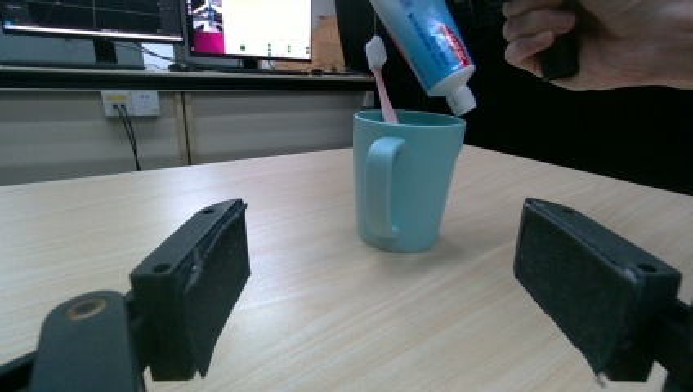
From the viewpoint of this photo, the cap is 25.1 centimetres away.
The span of the mug from edge to edge is 7.1 centimetres.
By my estimate, the toothpaste tube is 24.2 centimetres from the camera.
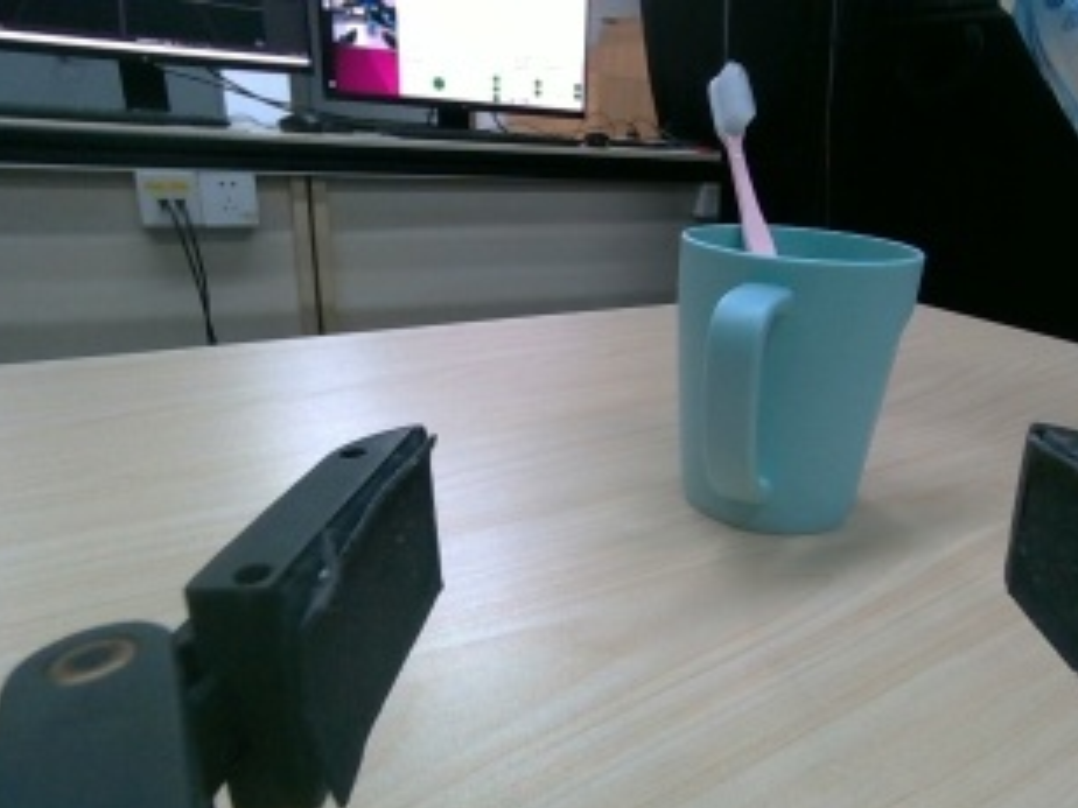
From the viewpoint of this photo, the mug is 23.8 centimetres away.
By my estimate, the toothbrush is 30.8 centimetres from the camera.
